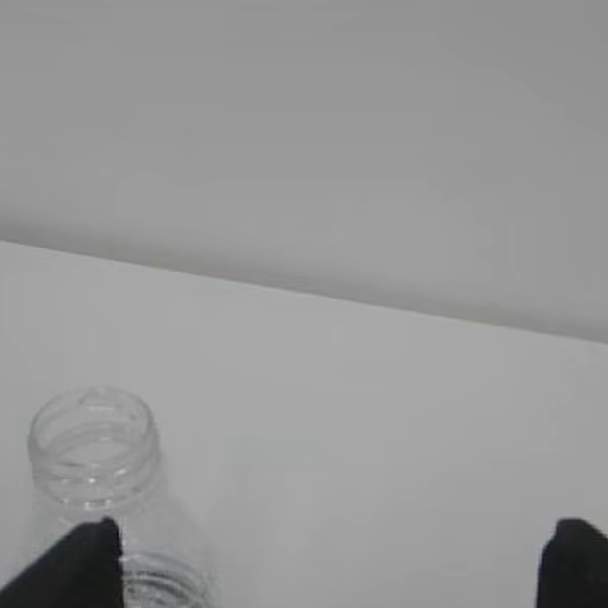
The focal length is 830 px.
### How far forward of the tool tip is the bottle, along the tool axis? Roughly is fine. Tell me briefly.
About 80 millimetres.

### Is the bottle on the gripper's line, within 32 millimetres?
Nope

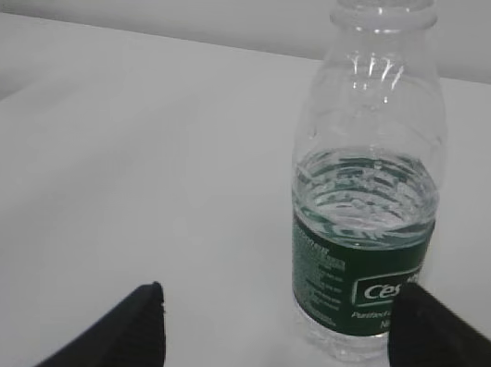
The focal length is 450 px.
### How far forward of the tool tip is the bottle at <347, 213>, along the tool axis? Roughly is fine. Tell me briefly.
About 55 millimetres.

